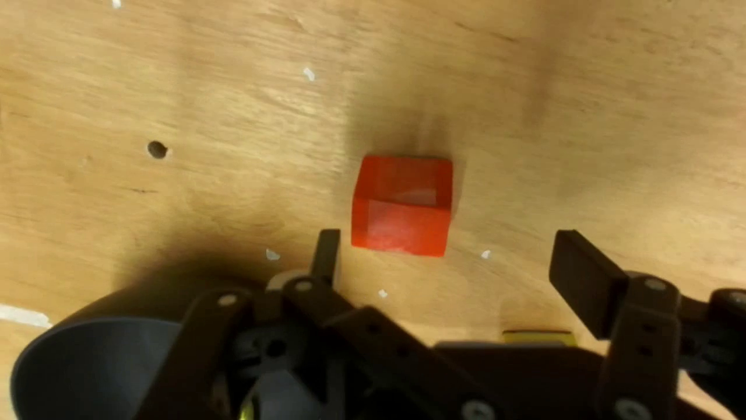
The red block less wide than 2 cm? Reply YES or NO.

NO

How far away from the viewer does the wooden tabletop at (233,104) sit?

19.1 cm

